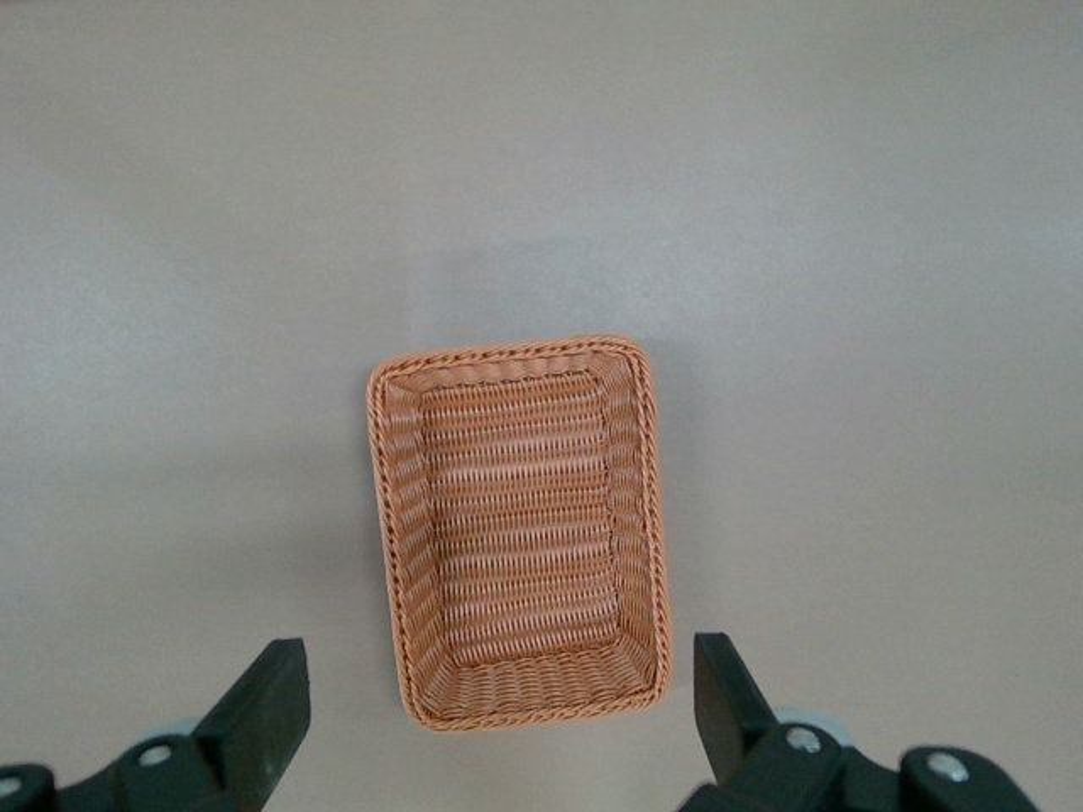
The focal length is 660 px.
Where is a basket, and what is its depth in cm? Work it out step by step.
Pixel: (516, 449)
Endpoints: (505, 346), (544, 721)
Apparent size = √((544 − 505)² + (721 − 346)²) = 377 px
True size ≈ 34.0 cm
Depth = focal length × true size ÷ apparent size = 660 × 34.0 ÷ 377 = 59.5 cm
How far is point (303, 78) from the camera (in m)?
0.588
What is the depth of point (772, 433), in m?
0.631
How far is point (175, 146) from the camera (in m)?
0.590
